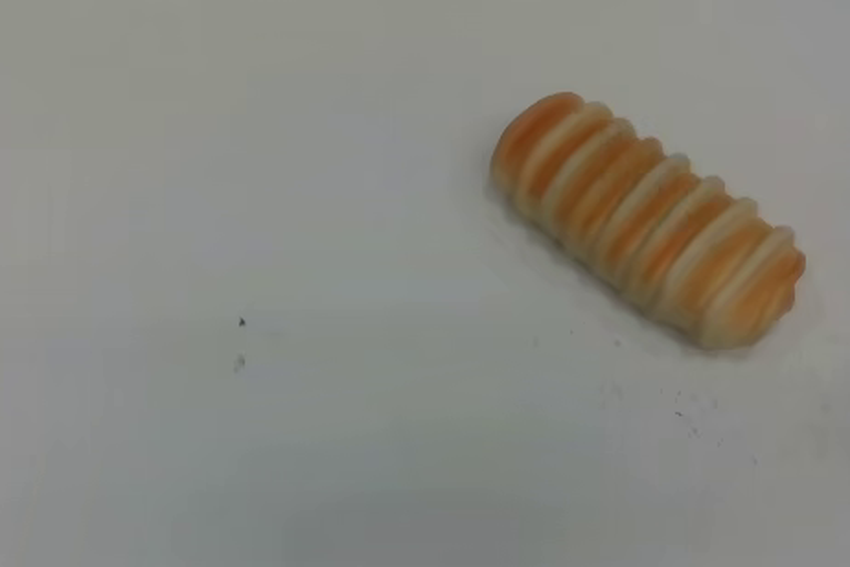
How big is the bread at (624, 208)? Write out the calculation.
Actual span ~ 13.7 cm
Endpoints: (505, 130), (782, 312)
Span in pixels = sqrt((782 - 505)**2 + (312 - 130)**2) = 331 px
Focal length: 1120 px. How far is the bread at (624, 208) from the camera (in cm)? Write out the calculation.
Depth = focal length * actual span / span in pixels = 1120 * 13.7 / 331 = 46.4 cm
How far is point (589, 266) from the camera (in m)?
0.48
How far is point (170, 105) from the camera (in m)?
0.56
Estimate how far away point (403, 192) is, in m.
0.53
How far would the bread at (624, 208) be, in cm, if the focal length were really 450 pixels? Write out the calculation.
Depth = focal length * actual span / span in pixels = 450 * 13.7 / 331 = 18.6 cm
